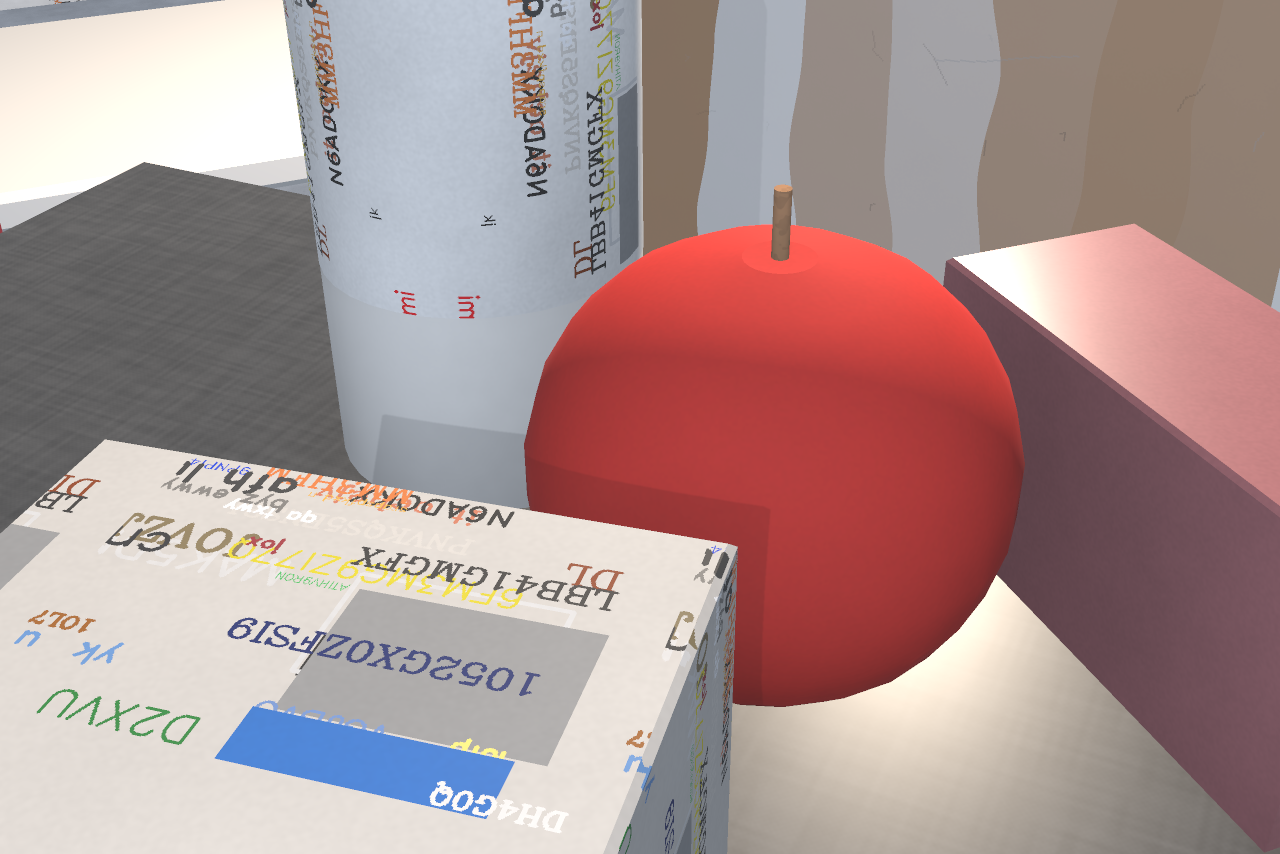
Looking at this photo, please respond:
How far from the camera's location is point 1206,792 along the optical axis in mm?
207

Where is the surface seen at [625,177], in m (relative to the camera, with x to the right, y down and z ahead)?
(-0.002, -0.043, 0.251)

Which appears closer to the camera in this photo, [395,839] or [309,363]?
[395,839]

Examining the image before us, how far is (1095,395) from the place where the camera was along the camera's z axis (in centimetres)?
21.3

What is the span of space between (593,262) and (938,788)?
10.4 cm

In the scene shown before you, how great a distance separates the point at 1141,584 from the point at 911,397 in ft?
0.170

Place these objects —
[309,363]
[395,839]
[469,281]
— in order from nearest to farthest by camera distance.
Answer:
[395,839] < [469,281] < [309,363]

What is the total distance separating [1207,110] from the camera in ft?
1.642

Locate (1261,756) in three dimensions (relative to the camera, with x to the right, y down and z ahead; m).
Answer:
(0.083, 0.044, 0.194)

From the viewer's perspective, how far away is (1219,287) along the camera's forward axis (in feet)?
0.766

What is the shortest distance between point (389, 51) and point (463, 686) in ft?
0.427

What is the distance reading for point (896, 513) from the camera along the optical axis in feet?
0.609

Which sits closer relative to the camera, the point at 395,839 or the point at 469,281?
the point at 395,839

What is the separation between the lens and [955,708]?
0.223 m

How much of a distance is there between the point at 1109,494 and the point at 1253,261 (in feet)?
1.136

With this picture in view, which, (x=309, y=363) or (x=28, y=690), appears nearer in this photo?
(x=28, y=690)

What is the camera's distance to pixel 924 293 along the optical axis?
0.662 feet

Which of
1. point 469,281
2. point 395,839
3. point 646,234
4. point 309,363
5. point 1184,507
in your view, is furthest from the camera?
point 646,234

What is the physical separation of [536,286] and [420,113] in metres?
0.035

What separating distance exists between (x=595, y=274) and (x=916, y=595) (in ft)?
0.292

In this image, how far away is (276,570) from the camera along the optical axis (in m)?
0.136

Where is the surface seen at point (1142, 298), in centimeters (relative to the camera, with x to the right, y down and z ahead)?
(7.9, -2.0, 23.0)

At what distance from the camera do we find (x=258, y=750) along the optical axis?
11.6cm
